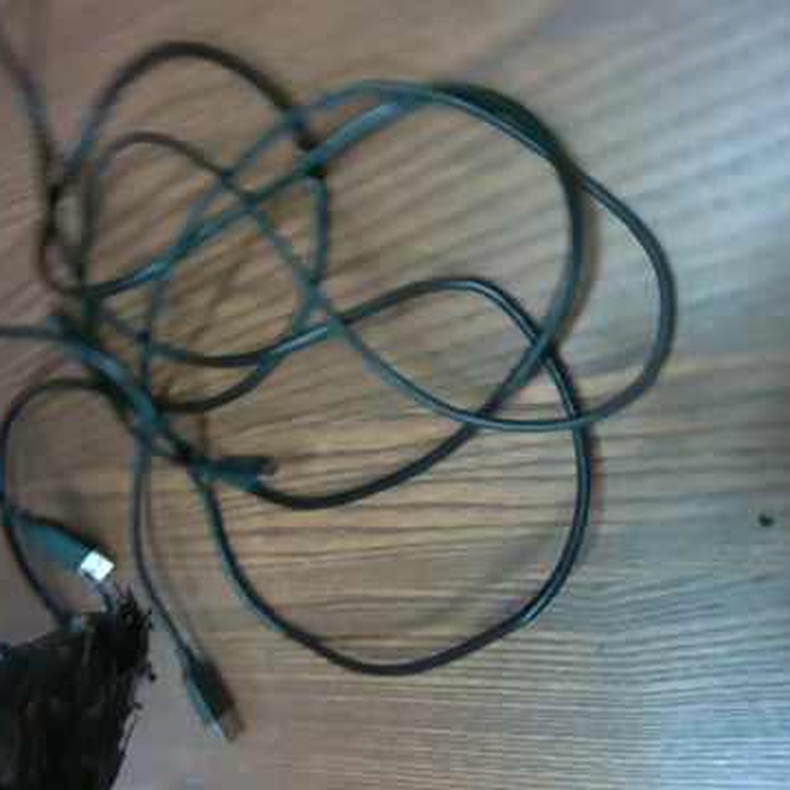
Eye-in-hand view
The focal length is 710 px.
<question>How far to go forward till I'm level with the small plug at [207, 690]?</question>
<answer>7 in</answer>
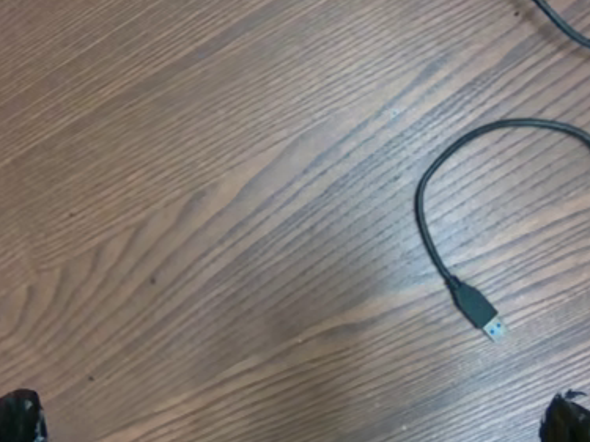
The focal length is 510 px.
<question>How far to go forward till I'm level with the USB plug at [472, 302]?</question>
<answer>8 in</answer>
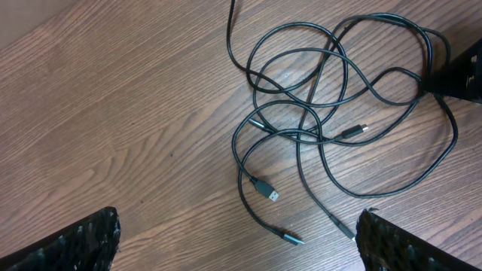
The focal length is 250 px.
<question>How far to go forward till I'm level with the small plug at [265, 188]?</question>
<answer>8 in</answer>
